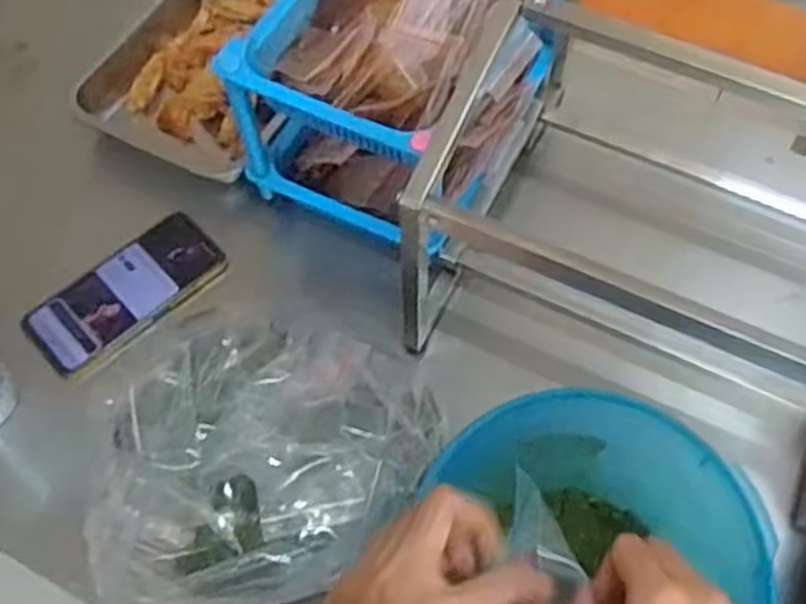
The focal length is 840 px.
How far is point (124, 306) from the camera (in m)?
0.744
